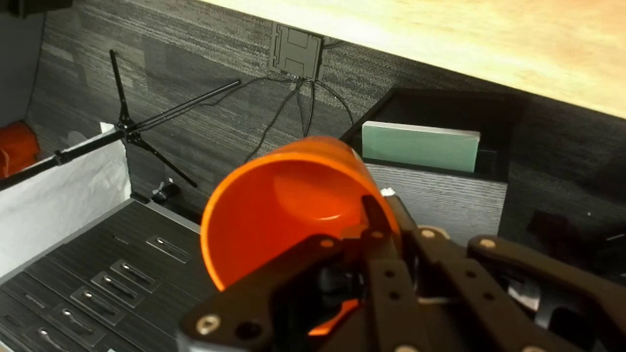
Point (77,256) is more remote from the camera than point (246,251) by 1.14 m.
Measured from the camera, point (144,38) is 1.38 m away.
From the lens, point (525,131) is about 0.94 m away.
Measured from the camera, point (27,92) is 1.86 m away.
